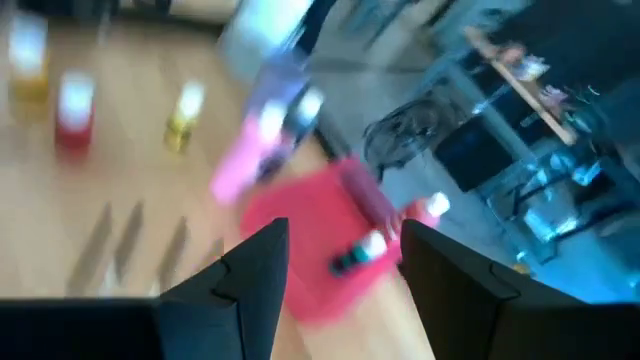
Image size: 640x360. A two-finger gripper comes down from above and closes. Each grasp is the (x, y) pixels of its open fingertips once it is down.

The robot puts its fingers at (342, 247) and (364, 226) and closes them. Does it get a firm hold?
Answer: No

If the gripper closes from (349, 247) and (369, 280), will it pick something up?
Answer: No

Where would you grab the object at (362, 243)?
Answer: [[354, 235], [374, 267]]

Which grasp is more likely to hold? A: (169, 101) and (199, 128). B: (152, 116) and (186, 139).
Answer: A

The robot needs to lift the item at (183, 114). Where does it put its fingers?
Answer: [[166, 106], [203, 121]]

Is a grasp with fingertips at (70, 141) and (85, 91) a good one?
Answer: Yes

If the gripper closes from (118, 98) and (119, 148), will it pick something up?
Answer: No

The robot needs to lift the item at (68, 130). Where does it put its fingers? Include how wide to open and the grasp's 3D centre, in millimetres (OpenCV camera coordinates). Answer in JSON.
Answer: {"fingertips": [[44, 110], [103, 118]], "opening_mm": 51, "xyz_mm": [-261, -67, 346]}

